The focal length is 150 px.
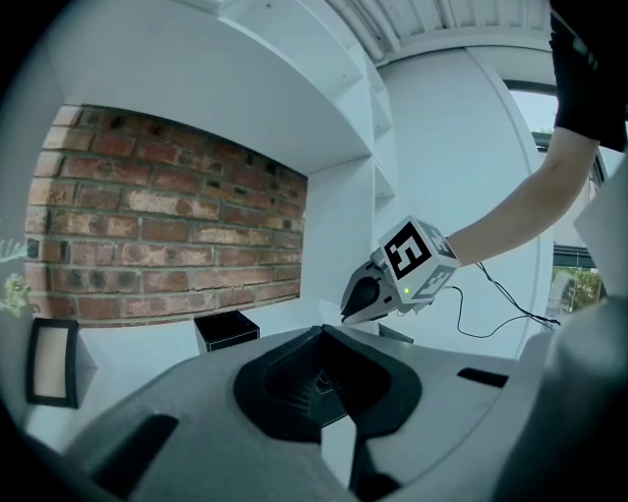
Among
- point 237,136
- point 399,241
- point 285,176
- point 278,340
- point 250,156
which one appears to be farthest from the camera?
point 285,176

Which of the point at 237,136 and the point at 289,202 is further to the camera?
the point at 289,202

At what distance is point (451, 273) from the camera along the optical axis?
0.467ft

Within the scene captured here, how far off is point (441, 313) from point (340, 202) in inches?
27.43

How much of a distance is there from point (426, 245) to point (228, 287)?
1.477 ft

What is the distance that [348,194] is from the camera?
387mm

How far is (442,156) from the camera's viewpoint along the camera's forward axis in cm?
56.1

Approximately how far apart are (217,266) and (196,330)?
0.20m

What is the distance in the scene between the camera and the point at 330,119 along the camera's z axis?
24.4 centimetres

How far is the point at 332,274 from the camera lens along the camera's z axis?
1.356 feet

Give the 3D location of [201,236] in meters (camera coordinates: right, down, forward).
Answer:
(-0.281, -0.035, 0.333)

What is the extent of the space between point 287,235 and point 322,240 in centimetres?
15.6

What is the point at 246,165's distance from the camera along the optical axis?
0.40 metres

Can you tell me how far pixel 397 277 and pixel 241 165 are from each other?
0.47m

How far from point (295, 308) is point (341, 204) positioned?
353 millimetres

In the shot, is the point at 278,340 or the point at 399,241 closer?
the point at 278,340

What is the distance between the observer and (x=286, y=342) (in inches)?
3.25

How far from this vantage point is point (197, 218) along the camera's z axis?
32.4cm

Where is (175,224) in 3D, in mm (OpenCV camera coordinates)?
(-321, -61, 285)

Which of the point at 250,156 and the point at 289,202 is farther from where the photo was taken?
the point at 289,202

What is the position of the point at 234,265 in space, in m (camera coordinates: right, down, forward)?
(-0.223, 0.040, 0.405)

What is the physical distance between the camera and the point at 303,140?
1.024 feet

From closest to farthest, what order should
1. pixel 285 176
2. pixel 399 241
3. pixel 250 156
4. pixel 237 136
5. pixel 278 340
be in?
pixel 278 340, pixel 399 241, pixel 237 136, pixel 250 156, pixel 285 176
